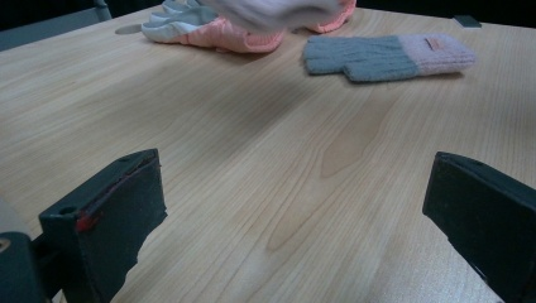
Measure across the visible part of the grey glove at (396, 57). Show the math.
Actual size ≈ 15.9 cm
Edge pixels: (304, 60), (474, 55)
Apparent size = √((474 - 304)² + (60 - 55)²) = 170 px
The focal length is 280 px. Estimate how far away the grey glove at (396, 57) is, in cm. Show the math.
Depth = focal length · actual size / apparent size = 280 · 15.9 / 170 = 26.2 cm
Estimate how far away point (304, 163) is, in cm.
18.0
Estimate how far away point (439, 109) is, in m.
0.22
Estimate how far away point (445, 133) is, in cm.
19.8
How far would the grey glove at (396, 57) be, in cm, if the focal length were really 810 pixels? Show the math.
Depth = focal length · actual size / apparent size = 810 · 15.9 / 170 = 75.8 cm
